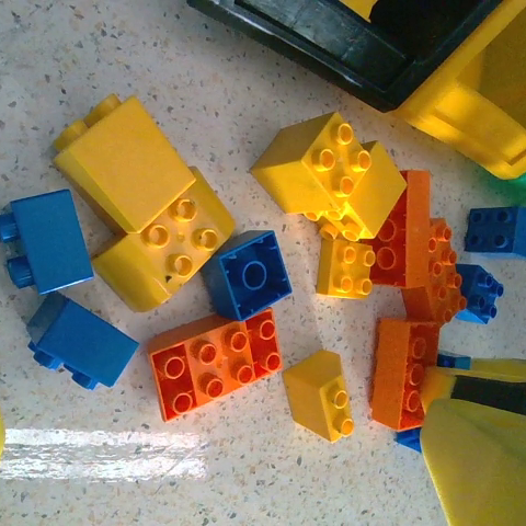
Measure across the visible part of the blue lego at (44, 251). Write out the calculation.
Physical span ≈ 3.1 cm
Edges: (28, 197), (56, 290)
Apparent span = √((56 - 28)² + (290 - 197)²) = 97 px
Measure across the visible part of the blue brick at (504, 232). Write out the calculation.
Physical span ≈ 3.3 cm
Edges: (503, 256), (507, 207)
Apparent span = √((507 - 503)² + (256 - 207)²) = 49 px
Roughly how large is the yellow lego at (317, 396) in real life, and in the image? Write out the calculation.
Physical span ≈ 4.2 cm
Edges: (309, 357), (326, 438)
Apparent span = √((326 - 309)² + (438 - 357)²) = 83 px
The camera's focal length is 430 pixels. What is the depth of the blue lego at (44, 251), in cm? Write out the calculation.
Distance from the camera = focal length × physical span / apparent span = 430 × 3.1 / 97 = 13.7 cm
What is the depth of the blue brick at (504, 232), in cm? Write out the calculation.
Distance from the camera = focal length × physical span / apparent span = 430 × 3.3 / 49 = 29.0 cm
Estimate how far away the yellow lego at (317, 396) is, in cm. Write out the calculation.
Distance from the camera = focal length × physical span / apparent span = 430 × 4.2 / 83 = 21.8 cm
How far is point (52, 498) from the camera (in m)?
0.175
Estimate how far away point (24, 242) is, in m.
0.136
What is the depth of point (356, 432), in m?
0.262
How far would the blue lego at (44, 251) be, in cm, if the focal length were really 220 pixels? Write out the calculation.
Distance from the camera = focal length × physical span / apparent span = 220 × 3.1 / 97 = 7.0 cm
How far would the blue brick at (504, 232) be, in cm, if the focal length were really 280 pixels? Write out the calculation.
Distance from the camera = focal length × physical span / apparent span = 280 × 3.3 / 49 = 18.9 cm
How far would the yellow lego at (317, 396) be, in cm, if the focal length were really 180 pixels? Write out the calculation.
Distance from the camera = focal length × physical span / apparent span = 180 × 4.2 / 83 = 9.1 cm
